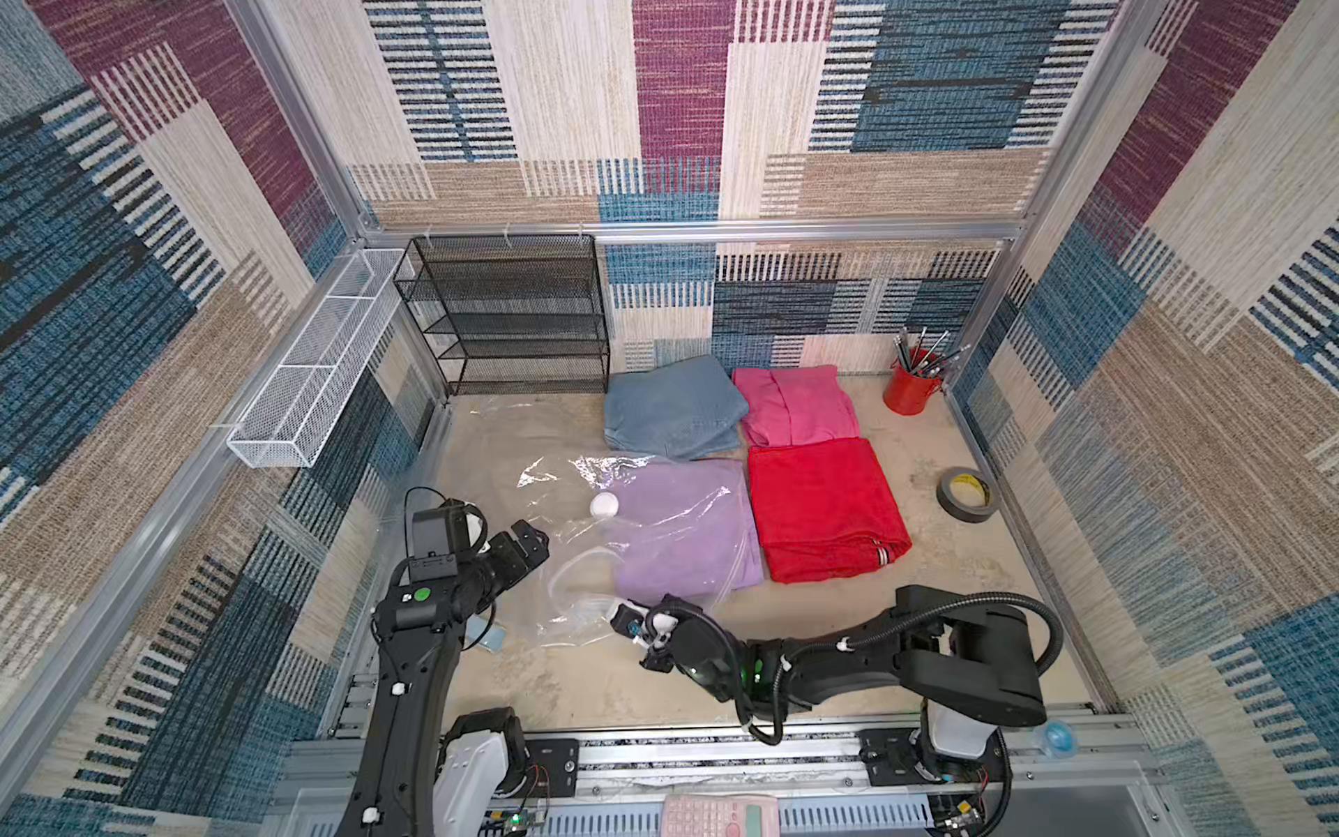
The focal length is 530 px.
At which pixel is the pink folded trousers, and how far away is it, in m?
(784, 406), 1.097 m
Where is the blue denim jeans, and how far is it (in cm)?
(690, 409), 111.6 cm
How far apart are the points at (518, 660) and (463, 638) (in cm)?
33.7
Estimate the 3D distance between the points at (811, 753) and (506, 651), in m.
0.496
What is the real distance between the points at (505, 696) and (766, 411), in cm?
69.4
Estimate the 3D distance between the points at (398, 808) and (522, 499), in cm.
59.5
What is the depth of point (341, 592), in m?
0.894
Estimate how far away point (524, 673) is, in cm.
85.0
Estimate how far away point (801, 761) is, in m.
0.766
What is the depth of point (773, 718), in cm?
58.8
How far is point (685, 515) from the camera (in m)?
0.859
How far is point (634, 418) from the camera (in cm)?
109.6
